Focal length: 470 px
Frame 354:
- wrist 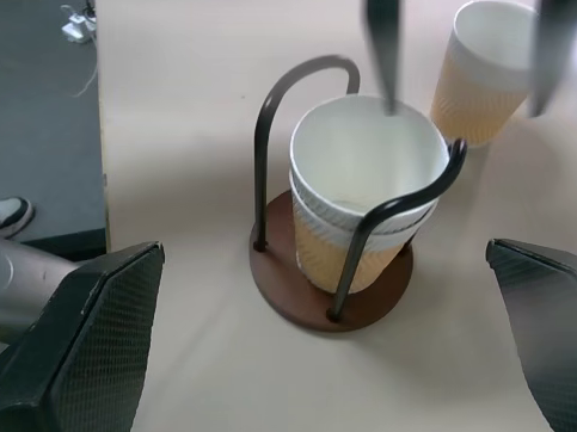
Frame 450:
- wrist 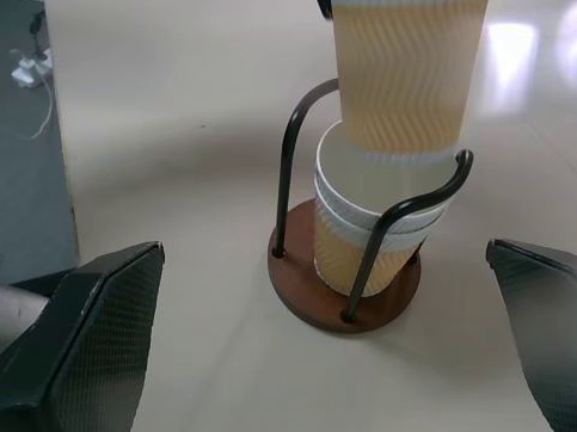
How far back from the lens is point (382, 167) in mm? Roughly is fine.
That's 213 millimetres.
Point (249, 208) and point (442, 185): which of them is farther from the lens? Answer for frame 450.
Point (249, 208) sits farther back.
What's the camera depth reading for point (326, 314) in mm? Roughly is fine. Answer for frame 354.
About 273 millimetres.
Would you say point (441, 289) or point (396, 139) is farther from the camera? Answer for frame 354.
The more distant is point (441, 289).
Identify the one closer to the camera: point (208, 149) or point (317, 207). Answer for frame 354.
I'd say point (317, 207).
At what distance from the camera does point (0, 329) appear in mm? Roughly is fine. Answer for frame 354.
About 418 millimetres.
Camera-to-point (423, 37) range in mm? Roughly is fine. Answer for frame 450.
Roughly 163 millimetres.
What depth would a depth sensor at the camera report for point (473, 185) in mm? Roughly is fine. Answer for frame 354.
About 336 millimetres from the camera.
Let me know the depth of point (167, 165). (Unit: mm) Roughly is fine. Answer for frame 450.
That's 363 millimetres.
